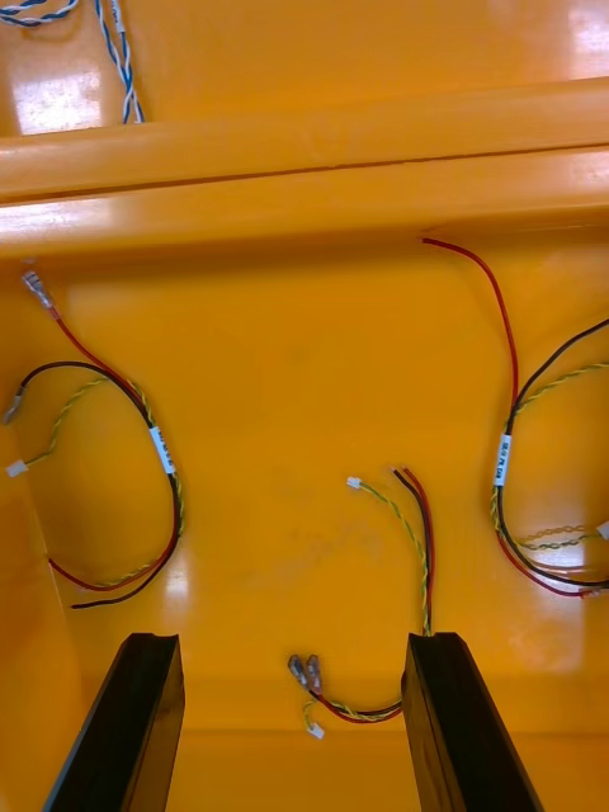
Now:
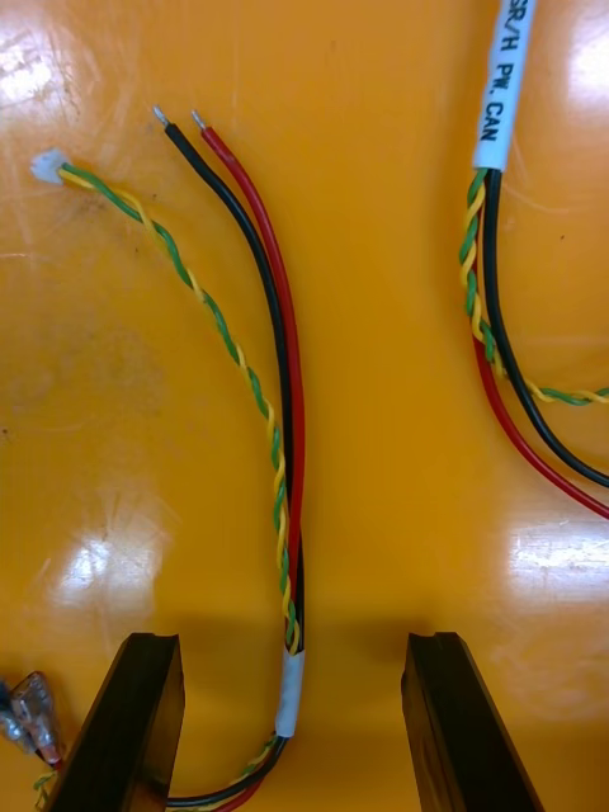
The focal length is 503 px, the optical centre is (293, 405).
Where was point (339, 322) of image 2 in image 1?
[448, 524]
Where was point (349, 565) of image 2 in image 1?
[449, 607]
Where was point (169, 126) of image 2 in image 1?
[395, 470]
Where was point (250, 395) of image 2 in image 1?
[415, 548]
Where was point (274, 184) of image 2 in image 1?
[427, 484]
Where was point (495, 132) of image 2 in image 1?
[500, 477]
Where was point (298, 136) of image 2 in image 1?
[435, 471]
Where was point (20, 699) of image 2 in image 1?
[310, 666]
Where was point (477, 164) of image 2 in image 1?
[494, 483]
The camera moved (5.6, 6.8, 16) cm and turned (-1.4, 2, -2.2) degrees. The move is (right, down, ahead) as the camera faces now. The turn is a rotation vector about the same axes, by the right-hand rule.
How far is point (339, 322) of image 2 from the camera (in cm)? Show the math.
Same point in image 1: (448, 524)
Lens distortion: small
Without the rotation = (448, 524) rotated by (1.4, -2, 2.2) degrees = (424, 515)
Parallax in y = 515 - 322 = 193 px
Pixels from centre = 515 - 405 = 110 px
Depth = (focal length × move down - pixels from centre × move ahead) / parallax = (503 × 6.8 - 110 × 16) / 193 = (3420.4 - 1760) / 193 = 1660.4 / 193 = 8.6 cm
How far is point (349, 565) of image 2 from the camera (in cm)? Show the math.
Same point in image 1: (449, 607)
Lens distortion: small
Without the rotation = (449, 607) rotated by (1.4, -2, 2.2) degrees = (421, 596)
Parallax in x = 421 - 349 = 72 px
Pixels from centre = 421 - 293 = 128 px
Depth = (focal length × move right - pixels from centre × move ahead) / parallax = (503 × 5.6 - 128 × 16) / 72 = (2816.8 - 2048) / 72 = 768.8 / 72 = 10.7 cm
